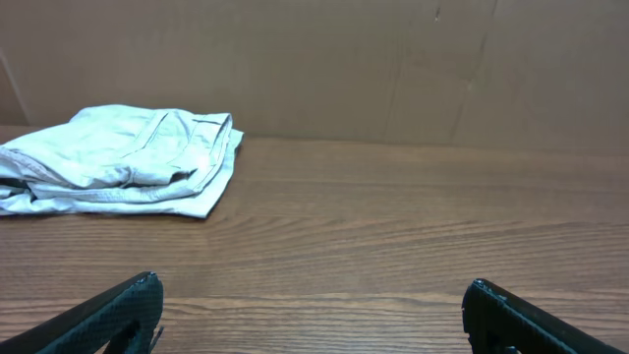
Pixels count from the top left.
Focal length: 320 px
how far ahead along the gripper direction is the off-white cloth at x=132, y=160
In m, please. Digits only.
0.307
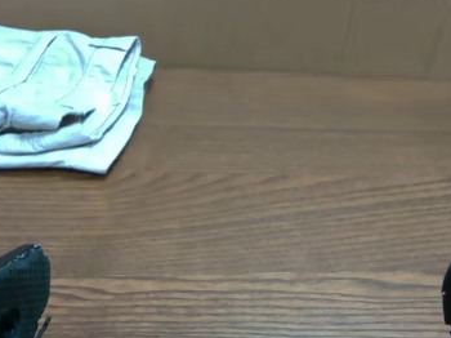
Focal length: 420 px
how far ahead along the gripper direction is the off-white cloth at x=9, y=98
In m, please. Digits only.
0.306
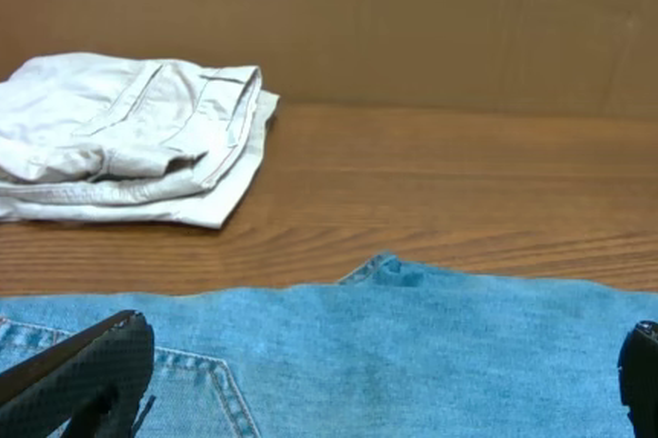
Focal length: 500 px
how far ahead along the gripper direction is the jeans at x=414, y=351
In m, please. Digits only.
0.149
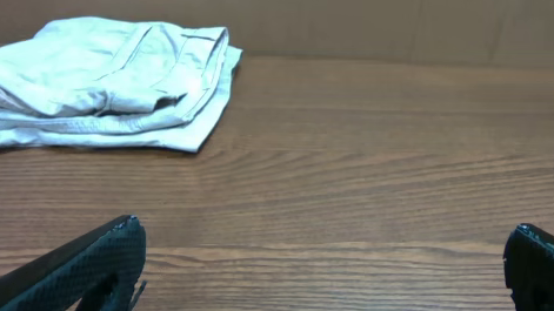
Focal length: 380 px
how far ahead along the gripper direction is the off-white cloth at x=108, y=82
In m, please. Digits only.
0.312
